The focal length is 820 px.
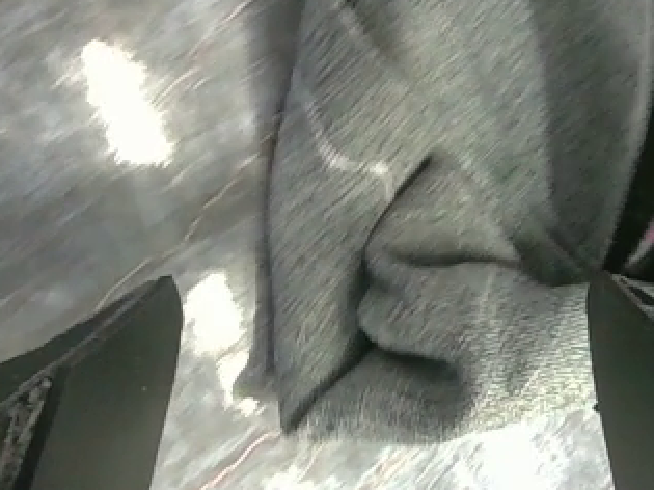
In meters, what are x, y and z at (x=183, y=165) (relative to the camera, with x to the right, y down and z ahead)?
(-0.028, -0.016, 0.166)

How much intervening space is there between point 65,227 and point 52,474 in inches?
2.67

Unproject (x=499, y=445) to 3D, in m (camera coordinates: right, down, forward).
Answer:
(0.049, 0.057, 0.233)

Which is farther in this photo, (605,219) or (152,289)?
(605,219)

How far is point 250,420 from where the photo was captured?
0.186m

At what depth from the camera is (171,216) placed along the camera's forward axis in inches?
6.55

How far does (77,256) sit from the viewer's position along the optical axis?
0.158 m

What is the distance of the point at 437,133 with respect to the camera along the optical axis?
0.187 metres

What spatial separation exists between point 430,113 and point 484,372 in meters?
0.059

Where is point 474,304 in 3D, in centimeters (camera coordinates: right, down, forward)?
(3.2, 1.2, 17.3)

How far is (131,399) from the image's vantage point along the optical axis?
0.125m

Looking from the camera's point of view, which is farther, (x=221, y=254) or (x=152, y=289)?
(x=221, y=254)

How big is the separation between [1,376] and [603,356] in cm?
9.1

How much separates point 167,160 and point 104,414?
0.064 m

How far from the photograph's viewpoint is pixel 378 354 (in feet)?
0.610

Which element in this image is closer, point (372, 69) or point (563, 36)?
point (372, 69)

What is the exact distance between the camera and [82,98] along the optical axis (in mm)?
152

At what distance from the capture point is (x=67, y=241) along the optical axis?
0.157 metres

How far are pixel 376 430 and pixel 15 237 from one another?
0.085 m

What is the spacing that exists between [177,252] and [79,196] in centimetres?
2.3

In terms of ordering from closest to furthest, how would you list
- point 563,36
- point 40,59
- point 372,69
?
point 40,59 < point 372,69 < point 563,36

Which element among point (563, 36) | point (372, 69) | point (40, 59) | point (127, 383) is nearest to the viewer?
point (127, 383)

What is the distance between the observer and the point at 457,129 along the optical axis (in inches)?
7.54
